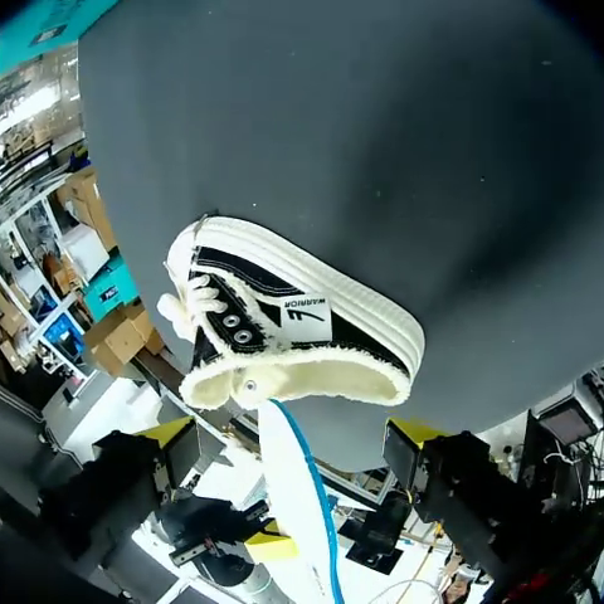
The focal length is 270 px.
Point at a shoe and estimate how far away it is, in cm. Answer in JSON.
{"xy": [288, 321], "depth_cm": 17.7}
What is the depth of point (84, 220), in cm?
119.8
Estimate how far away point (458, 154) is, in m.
0.094
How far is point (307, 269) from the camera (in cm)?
19.4
